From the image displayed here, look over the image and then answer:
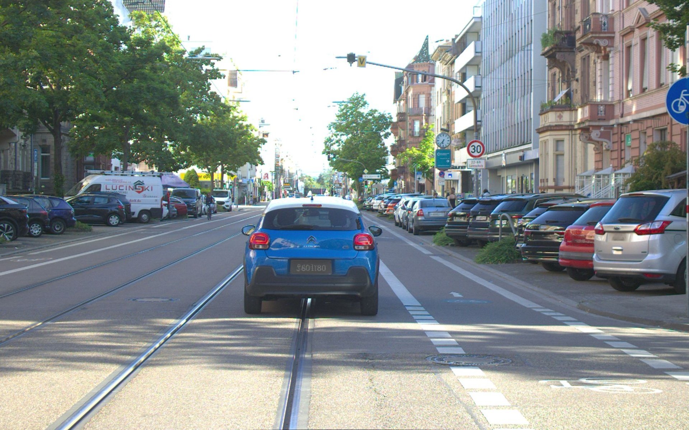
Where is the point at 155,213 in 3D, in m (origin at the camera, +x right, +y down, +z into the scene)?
(-9.58, 0.15, 63.22)

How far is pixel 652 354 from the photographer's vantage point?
11962 mm

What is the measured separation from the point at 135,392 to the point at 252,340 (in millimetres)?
3373

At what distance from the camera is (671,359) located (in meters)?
11.7

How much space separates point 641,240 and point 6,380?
11.4m

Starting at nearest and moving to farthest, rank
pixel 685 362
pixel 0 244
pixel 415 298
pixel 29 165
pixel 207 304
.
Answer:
pixel 685 362
pixel 207 304
pixel 415 298
pixel 0 244
pixel 29 165

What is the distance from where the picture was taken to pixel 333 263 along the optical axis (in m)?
14.7

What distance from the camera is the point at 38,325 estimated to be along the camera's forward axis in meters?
14.4

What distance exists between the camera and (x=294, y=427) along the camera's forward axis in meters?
8.36

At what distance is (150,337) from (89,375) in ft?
9.11

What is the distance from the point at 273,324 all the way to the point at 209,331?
1147 millimetres

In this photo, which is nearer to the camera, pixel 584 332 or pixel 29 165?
pixel 584 332

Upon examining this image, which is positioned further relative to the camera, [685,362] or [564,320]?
[564,320]

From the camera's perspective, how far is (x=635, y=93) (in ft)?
168

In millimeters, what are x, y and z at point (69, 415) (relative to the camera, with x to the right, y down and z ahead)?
(-1903, 1420, 8572)

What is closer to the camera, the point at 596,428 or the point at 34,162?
the point at 596,428

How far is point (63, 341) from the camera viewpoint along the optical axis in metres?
12.8

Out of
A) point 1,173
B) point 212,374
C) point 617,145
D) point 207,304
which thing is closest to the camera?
point 212,374

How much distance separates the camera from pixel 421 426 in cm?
814

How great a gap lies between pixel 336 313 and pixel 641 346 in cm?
455

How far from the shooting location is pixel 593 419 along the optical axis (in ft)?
27.9

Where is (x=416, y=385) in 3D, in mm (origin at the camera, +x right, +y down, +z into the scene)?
(601, 1407, 9929)

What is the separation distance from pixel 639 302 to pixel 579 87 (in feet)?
156
